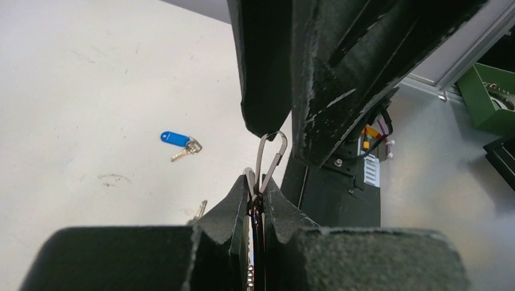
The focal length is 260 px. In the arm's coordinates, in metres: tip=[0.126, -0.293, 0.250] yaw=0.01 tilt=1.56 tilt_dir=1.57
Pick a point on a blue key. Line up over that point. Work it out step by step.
Blue key: pixel (174, 139)
Going straight down, the gripper lands at: (223, 277)
Gap right in the image ≈ -0.098 m
Gap up in the image ≈ 0.201 m
Image right, in the arm's axes = (cos(yaw), sin(yaw)) = (cos(0.01), sin(0.01)) = (1.000, 0.010)
Image up, in the arm's axes = (-sin(yaw), cos(yaw)) = (-0.010, 1.000)
Move = gap right · image right + gap up · image up = -0.098 · (1.000, 0.010) + 0.201 · (-0.010, 1.000) = (-0.100, 0.200) m
New position = tip + move = (0.126, -0.293) + (-0.100, 0.200) = (0.026, -0.093) m
Distance to move = √((-0.100)² + 0.200²) = 0.224 m
Lined up to begin with (within 0.02 m)? 0.224 ≥ 0.02, so no
